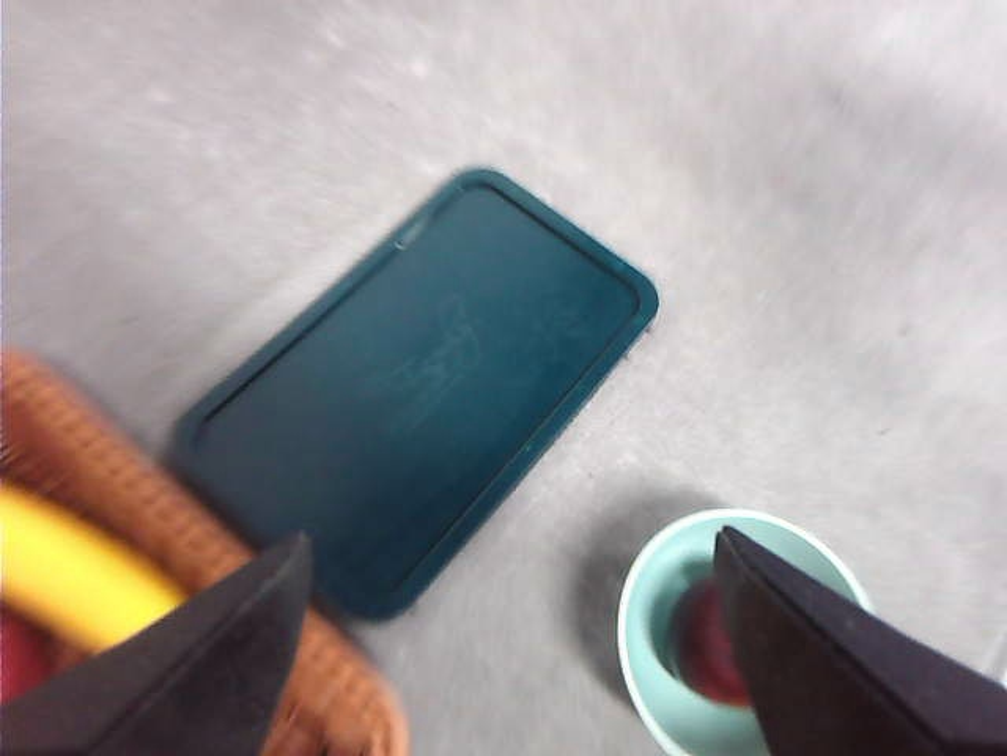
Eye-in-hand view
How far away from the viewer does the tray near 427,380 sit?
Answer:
Estimated at 41.7 centimeters.
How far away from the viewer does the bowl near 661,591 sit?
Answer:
Estimated at 37.5 centimeters.
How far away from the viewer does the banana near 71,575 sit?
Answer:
Estimated at 31.5 centimeters.
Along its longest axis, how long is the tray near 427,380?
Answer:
Somewhere around 26.7 centimeters.
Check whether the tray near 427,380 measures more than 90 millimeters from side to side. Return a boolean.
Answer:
true
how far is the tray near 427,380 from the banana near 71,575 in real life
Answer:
That's roughly 19.6 centimeters.
